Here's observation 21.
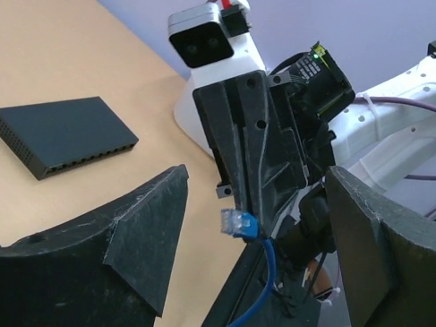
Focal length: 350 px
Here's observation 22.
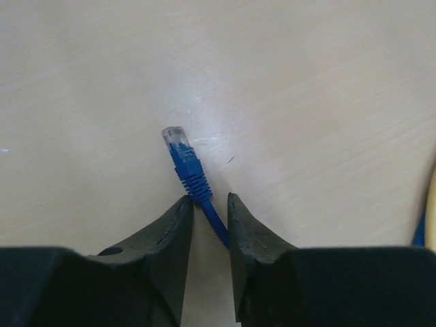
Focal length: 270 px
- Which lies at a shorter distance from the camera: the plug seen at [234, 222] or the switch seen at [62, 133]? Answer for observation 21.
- the plug
